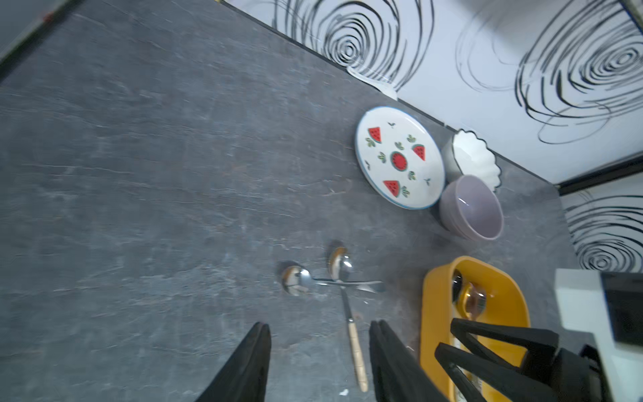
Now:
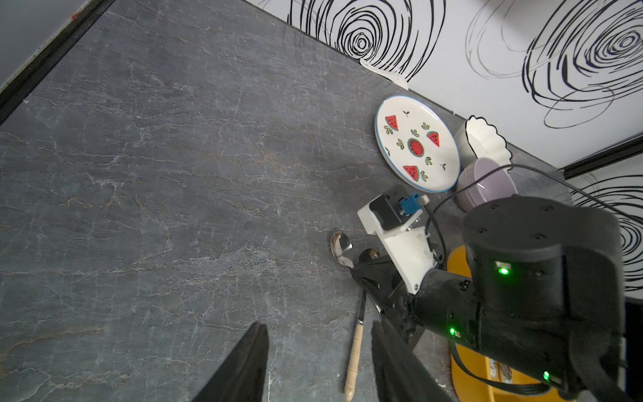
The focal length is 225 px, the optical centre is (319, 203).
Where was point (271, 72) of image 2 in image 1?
[248, 80]
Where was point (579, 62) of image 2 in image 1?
[573, 78]
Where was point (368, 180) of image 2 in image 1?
[344, 195]
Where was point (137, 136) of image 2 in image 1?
[95, 146]
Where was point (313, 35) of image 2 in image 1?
[299, 41]
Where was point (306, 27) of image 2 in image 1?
[291, 33]
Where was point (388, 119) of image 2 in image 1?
[371, 130]
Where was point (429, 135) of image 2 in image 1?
[415, 148]
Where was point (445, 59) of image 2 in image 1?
[434, 70]
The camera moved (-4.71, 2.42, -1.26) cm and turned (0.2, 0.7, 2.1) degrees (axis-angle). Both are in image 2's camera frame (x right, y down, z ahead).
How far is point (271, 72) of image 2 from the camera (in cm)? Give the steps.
In image 1: (248, 80)
Lens distortion: small, but non-square pixels can throw off triangulation
Depth by eye ≈ 38.9 cm
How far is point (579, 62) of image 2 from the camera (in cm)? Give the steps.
In image 1: (573, 78)
Lens distortion: small, but non-square pixels can throw off triangulation
Depth by eye ≈ 47.3 cm
